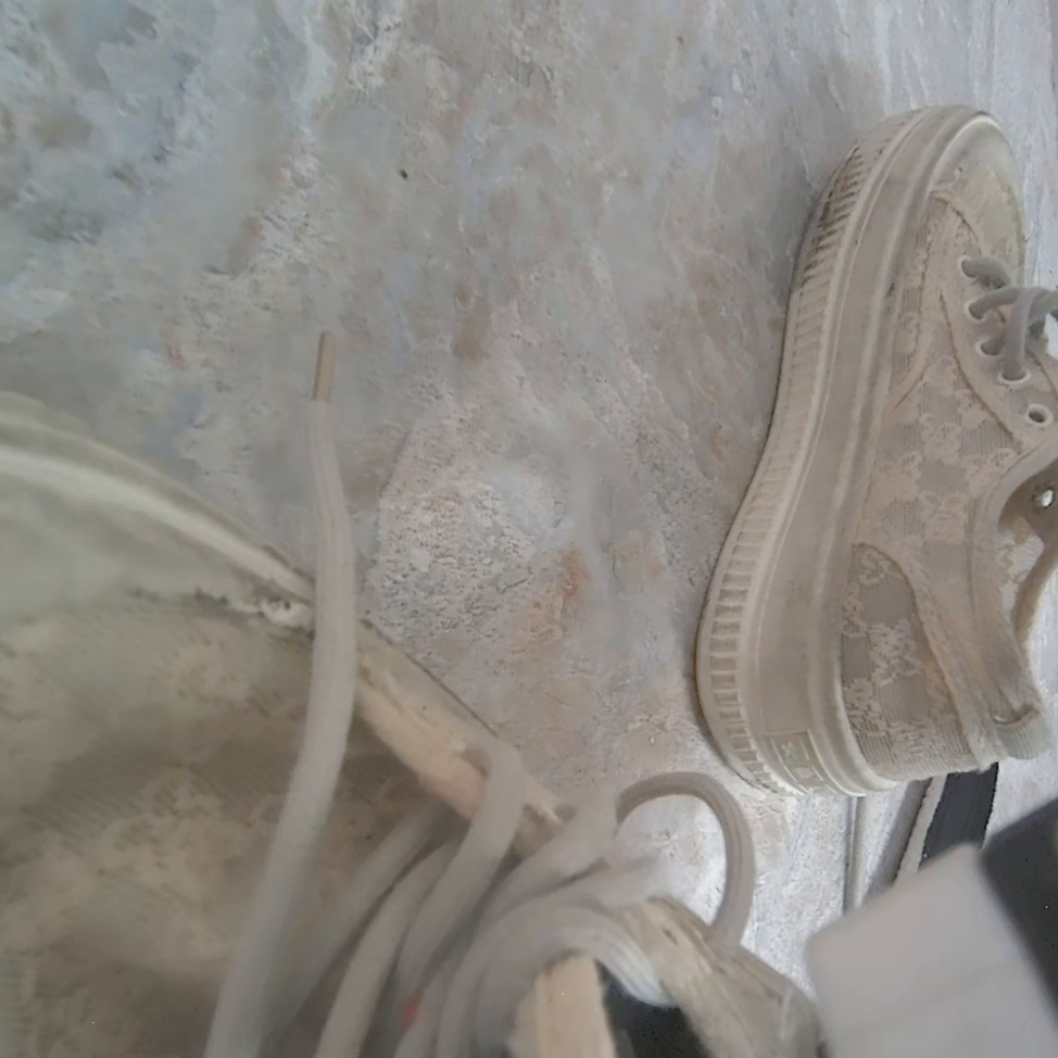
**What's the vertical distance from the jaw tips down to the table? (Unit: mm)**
The drop is 66 mm.

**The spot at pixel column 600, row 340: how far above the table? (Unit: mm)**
It's 0 mm up.

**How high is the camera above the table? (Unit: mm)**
It's 136 mm up.

